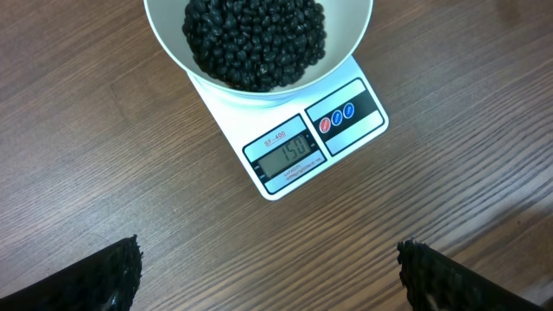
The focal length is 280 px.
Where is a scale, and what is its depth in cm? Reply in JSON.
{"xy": [292, 137], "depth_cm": 27.8}
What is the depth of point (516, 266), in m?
0.303
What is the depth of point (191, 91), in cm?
29.6
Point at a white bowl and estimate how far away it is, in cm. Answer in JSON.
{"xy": [346, 12], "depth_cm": 23.7}
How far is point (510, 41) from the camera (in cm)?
32.1
